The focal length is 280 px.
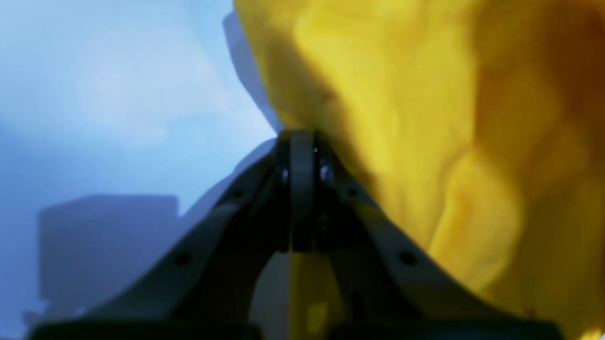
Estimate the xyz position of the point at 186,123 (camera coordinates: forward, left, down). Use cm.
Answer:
(11.2, 4.6, -1.8)

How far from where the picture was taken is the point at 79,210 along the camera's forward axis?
10.5cm

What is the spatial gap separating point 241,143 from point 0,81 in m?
0.089

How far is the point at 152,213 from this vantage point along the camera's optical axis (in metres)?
0.110

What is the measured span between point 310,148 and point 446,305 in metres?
0.063

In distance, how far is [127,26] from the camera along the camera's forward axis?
10.7 centimetres

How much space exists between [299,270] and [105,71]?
0.346ft

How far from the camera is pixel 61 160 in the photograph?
0.104m

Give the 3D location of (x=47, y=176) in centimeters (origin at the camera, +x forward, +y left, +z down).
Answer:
(10.3, 9.5, 0.3)

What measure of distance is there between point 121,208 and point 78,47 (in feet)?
0.206

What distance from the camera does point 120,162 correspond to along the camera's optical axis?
0.353ft

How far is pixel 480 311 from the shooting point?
0.053 metres

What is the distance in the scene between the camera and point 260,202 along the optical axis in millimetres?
85

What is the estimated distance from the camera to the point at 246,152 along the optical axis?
4.60 inches

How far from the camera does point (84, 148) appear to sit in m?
0.105

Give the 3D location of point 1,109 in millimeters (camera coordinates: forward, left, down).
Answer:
(99, 109, -22)

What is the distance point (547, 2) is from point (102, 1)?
0.686ft

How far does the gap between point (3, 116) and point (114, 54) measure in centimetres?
4.5
